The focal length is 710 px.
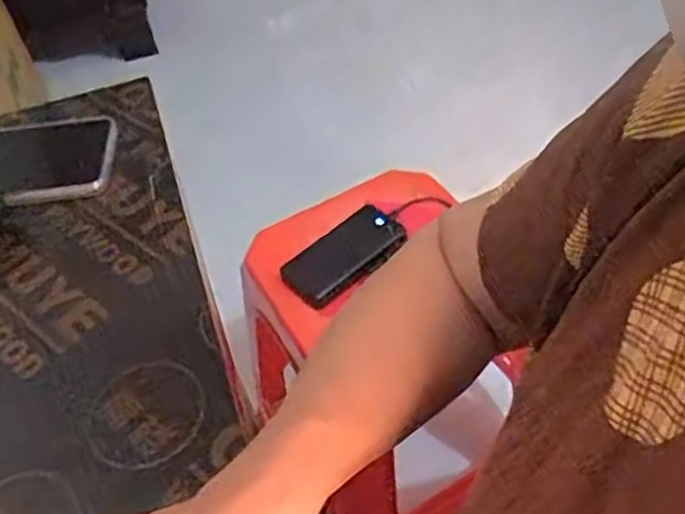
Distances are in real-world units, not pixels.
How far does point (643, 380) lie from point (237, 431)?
0.700ft

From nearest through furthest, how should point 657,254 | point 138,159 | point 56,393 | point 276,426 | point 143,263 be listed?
1. point 657,254
2. point 276,426
3. point 56,393
4. point 143,263
5. point 138,159

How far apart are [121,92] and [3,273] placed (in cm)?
19.8

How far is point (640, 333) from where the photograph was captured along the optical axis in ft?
0.801

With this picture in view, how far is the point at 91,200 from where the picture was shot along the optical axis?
49.7cm

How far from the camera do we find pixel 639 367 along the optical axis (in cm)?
23.5

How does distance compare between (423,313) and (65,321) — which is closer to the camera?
(423,313)

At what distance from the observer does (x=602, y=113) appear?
1.007 ft

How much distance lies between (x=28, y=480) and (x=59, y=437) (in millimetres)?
26

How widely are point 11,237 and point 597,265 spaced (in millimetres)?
385

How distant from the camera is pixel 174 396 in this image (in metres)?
0.388

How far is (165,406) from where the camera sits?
0.384 m

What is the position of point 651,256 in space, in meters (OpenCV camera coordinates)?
(0.109, 0.000, 0.250)

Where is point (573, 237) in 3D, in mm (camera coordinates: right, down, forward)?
(98, -8, 303)

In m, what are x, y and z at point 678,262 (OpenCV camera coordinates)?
(0.113, 0.002, 0.238)

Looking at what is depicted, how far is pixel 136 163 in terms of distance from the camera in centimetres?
52.5

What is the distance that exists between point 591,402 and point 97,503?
0.239 m

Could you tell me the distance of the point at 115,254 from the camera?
0.462m

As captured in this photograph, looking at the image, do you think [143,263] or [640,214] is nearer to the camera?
[640,214]

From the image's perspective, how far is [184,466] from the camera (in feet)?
1.187

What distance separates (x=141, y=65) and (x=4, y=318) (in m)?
1.824

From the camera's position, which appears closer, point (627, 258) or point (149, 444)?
point (627, 258)

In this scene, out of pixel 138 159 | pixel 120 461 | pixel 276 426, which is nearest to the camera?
pixel 276 426
